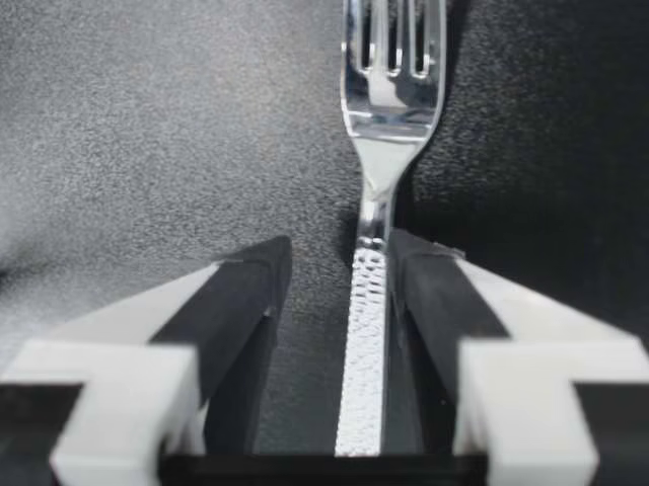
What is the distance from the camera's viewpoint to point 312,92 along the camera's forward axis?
0.169 metres

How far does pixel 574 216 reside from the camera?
158 millimetres

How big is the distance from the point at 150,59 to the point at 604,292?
0.445 feet

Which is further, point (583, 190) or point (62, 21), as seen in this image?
point (62, 21)

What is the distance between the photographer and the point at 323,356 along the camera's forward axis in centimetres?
18.9

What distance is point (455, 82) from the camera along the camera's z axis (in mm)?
157

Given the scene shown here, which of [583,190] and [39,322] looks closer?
[583,190]

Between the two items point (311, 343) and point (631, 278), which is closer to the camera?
point (631, 278)

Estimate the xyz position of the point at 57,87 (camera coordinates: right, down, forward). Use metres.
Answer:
(-0.078, -0.049, 0.191)

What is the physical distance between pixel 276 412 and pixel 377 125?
0.098 m

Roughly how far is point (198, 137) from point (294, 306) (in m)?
0.055

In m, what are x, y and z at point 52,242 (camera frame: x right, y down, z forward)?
(-0.086, -0.003, 0.206)

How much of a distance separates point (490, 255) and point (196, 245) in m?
0.084

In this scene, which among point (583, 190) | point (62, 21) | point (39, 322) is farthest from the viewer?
point (39, 322)

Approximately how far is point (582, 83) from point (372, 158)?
0.169 ft

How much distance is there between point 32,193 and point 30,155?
12 millimetres

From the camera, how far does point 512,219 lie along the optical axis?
0.162 metres

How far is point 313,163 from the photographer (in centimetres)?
17.5

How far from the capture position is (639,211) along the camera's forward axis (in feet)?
0.501

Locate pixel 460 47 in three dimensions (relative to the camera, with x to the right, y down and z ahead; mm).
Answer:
(33, -49, 155)

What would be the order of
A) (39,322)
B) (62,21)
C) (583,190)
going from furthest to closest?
1. (39,322)
2. (62,21)
3. (583,190)

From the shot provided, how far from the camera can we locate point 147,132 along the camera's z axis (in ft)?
0.610

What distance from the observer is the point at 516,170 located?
159mm
